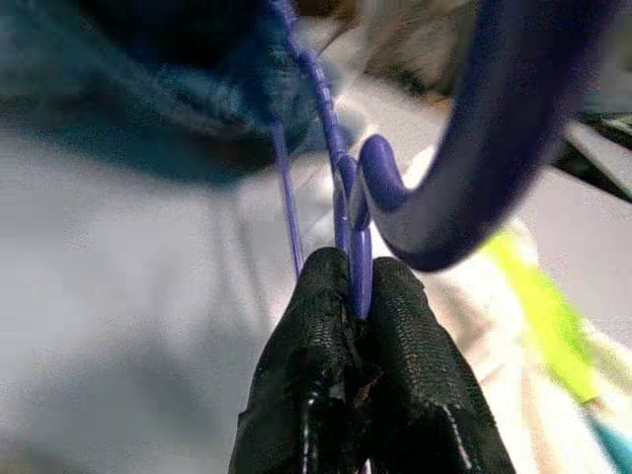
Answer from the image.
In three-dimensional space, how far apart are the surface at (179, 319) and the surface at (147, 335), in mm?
18 mm
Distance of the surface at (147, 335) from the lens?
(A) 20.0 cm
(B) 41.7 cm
A
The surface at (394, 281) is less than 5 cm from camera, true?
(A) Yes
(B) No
B
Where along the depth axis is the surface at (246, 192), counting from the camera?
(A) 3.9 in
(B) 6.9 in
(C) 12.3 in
C
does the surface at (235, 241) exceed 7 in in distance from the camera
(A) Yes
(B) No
A
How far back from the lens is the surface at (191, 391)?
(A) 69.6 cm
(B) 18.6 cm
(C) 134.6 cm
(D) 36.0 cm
B
